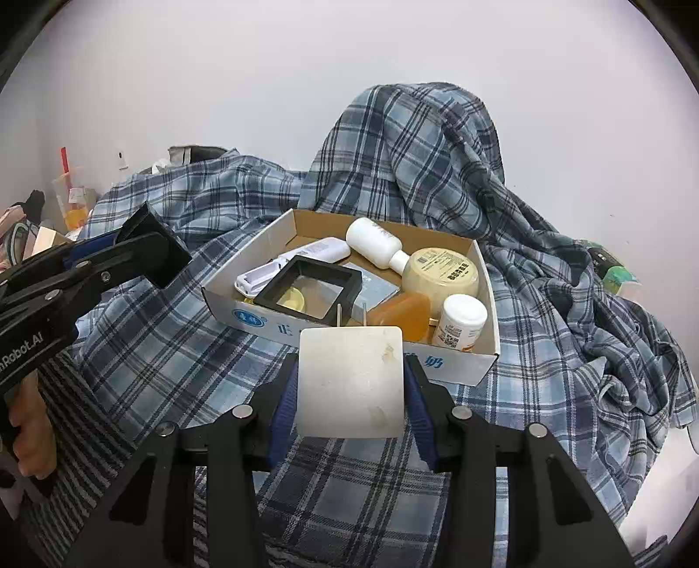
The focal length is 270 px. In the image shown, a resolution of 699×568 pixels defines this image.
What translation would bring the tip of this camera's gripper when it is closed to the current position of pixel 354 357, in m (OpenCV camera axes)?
(0.001, -0.008, -0.016)

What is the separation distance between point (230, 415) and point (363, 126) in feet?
1.062

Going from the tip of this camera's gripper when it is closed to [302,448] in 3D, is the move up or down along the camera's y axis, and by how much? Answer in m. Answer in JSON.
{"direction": "down", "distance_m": 0.063}

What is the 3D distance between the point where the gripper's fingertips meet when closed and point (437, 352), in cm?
7.1

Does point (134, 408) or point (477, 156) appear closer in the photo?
point (134, 408)

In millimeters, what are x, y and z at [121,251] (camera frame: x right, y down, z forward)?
(-106, -19, 91)

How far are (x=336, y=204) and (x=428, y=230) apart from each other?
0.411ft

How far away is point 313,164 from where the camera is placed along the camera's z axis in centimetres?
31.6

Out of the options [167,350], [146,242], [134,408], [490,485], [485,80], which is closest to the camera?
[490,485]

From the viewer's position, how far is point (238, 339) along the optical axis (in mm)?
218

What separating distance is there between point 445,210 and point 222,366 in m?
0.307

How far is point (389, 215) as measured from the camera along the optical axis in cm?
34.2

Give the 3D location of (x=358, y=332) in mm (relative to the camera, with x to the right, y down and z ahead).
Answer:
(5, 18, 119)

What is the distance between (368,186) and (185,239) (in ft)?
0.818

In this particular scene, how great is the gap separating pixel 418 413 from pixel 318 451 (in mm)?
92

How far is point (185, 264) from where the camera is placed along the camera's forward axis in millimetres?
130

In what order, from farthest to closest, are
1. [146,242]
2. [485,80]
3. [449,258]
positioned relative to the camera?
[485,80] → [449,258] → [146,242]

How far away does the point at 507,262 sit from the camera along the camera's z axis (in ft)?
0.952

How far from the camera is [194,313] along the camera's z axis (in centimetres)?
23.9

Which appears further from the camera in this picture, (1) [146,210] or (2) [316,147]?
(2) [316,147]

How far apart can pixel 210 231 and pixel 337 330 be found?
0.291 metres

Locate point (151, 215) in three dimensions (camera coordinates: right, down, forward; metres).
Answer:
(-0.109, -0.043, 0.115)

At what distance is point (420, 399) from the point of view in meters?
0.090

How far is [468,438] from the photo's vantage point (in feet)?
0.215

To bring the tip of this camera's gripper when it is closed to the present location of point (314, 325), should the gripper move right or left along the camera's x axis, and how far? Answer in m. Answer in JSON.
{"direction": "left", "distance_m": 0.025}

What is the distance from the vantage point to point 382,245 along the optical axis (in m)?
0.288
